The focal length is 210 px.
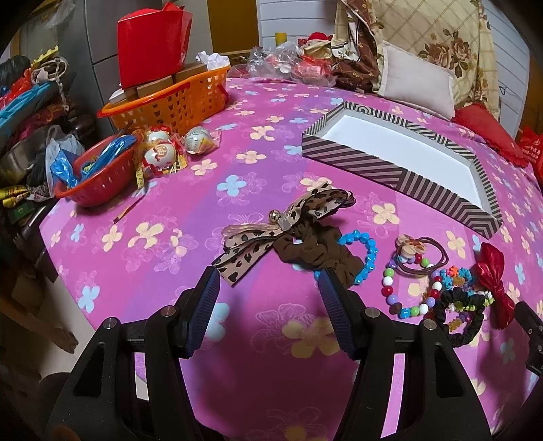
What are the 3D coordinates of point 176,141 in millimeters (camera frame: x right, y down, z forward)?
(-153, -134, 306)

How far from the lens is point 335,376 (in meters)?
0.117

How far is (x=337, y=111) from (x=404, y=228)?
28.4cm

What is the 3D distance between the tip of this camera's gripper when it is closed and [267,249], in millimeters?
64

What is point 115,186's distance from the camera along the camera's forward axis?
0.824 ft

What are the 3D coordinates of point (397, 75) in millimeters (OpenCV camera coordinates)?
(597, -677, 650)

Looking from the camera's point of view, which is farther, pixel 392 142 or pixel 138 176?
pixel 392 142

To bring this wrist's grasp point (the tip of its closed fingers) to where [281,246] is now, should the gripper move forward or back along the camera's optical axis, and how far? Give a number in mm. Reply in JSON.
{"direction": "forward", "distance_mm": 54}

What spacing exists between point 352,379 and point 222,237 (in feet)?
0.583

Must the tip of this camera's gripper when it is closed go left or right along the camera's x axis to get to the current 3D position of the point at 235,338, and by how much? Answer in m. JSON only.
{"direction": "left", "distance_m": 0.025}

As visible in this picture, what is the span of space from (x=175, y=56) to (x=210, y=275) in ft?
1.468

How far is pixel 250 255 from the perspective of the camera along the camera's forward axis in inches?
6.99

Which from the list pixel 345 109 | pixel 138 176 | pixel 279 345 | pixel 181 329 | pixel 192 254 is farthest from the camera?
pixel 345 109

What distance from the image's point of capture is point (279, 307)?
0.160 meters

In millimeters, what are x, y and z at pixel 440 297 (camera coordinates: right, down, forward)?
(152, 66, 130)

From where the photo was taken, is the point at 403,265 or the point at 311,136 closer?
the point at 403,265

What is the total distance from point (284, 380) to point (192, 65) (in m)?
0.588

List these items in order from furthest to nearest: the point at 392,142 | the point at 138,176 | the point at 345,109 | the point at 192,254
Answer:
the point at 345,109
the point at 392,142
the point at 138,176
the point at 192,254

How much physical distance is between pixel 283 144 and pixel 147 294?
0.292m

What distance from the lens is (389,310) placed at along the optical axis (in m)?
0.145

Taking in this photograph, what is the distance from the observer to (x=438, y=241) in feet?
0.610

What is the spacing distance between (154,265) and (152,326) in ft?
0.474

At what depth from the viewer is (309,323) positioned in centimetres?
14.9

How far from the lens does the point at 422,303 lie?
0.144m

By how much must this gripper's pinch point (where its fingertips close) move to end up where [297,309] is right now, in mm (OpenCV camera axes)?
(24, 36, 27)

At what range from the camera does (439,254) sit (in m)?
0.174

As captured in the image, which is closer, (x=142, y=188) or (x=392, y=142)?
(x=142, y=188)
